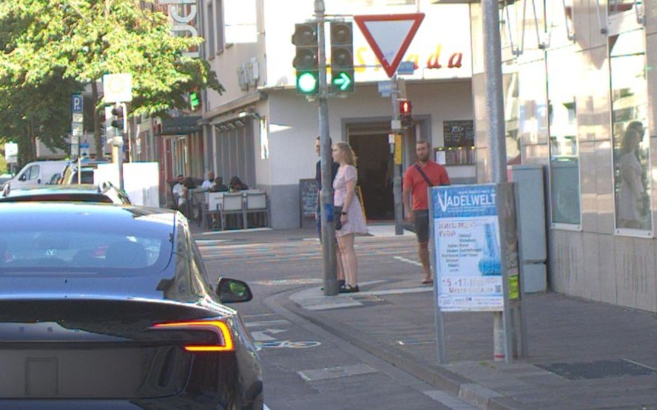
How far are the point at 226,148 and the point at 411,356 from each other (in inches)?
2280

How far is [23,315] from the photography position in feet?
33.1

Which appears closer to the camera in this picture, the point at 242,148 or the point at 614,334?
the point at 614,334

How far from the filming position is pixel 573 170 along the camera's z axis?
26.0 meters

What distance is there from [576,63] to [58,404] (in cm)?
1662

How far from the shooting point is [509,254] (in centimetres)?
1784

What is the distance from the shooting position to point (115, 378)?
1012 centimetres

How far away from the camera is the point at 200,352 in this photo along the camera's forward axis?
1013cm

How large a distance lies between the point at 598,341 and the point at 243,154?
54.1 m

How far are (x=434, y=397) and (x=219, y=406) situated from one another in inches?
280

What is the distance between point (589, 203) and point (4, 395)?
653 inches

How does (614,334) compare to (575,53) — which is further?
(575,53)

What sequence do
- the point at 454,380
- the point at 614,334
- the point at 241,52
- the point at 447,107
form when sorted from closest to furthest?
the point at 454,380, the point at 614,334, the point at 447,107, the point at 241,52

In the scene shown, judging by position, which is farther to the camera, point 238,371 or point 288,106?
point 288,106

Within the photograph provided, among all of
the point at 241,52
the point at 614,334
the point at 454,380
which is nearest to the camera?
the point at 454,380

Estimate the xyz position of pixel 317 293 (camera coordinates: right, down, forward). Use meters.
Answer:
(-0.14, 1.08, 31.05)

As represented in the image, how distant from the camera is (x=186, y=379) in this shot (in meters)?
10.2

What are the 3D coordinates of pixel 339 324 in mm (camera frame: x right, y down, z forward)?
(103, 1149, 24504)

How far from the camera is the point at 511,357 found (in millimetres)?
19123

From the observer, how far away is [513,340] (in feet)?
68.2

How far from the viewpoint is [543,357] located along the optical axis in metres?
18.4

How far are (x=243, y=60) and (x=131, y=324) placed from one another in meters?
61.2

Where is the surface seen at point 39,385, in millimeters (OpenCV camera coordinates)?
(-1152, 721, 10081)
